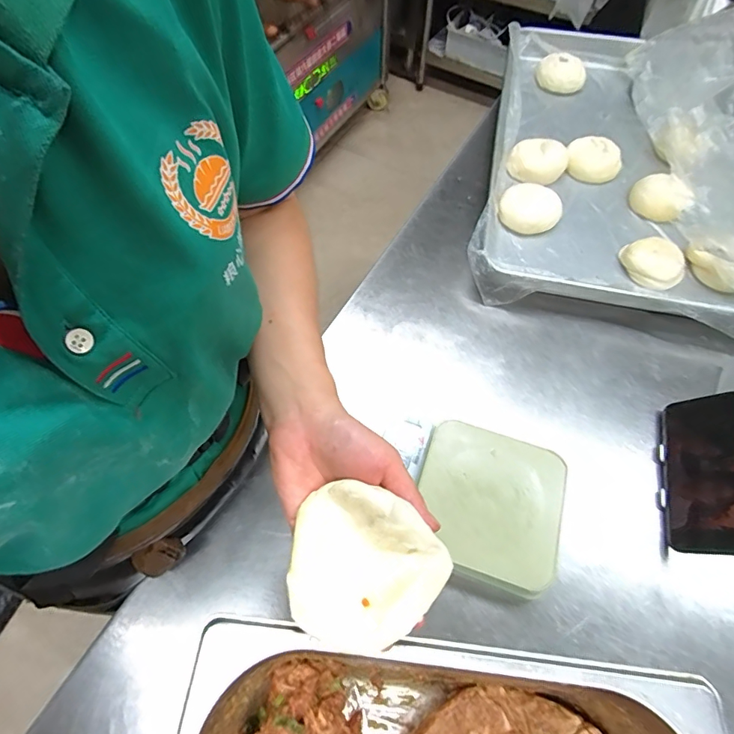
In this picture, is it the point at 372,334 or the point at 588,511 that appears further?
the point at 372,334

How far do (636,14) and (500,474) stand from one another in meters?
2.100

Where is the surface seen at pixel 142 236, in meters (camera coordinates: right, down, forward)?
(-0.096, -0.056, 0.194)

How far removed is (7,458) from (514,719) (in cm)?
38.7

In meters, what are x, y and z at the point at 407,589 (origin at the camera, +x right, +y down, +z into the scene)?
(0.026, 0.139, 0.284)

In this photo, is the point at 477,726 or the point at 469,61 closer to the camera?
the point at 477,726

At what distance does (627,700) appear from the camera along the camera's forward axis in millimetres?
284

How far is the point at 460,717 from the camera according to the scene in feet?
1.167

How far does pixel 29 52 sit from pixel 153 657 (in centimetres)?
45.8

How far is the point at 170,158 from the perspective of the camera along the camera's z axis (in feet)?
0.655

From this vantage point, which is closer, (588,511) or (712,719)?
(712,719)

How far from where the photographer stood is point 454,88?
7.405 feet

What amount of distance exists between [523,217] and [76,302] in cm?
60.8

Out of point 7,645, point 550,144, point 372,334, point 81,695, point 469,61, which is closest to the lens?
point 81,695

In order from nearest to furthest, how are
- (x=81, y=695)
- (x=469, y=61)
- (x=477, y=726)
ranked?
1. (x=477, y=726)
2. (x=81, y=695)
3. (x=469, y=61)

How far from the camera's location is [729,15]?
80.2 cm

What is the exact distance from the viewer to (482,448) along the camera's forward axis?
1.544ft

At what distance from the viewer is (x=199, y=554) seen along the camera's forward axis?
0.451 meters

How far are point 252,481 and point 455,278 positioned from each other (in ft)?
1.230

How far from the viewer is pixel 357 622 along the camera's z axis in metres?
0.279

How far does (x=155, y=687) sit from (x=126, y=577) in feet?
0.330

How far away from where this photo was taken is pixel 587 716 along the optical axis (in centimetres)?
34.4

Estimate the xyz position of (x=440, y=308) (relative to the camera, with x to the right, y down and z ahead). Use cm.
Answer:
(9.7, -7.7, 59.9)
